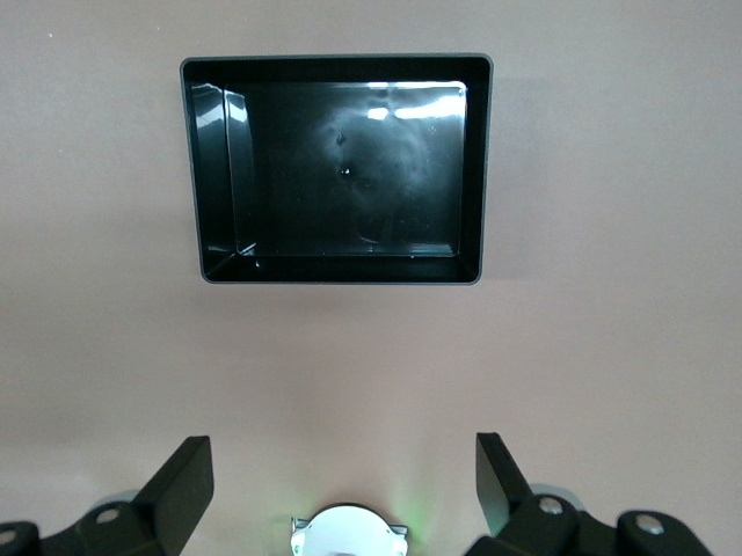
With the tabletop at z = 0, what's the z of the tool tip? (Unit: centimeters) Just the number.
44.6
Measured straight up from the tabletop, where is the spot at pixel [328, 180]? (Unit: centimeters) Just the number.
0.0
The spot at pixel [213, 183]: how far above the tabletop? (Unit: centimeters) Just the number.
4.6
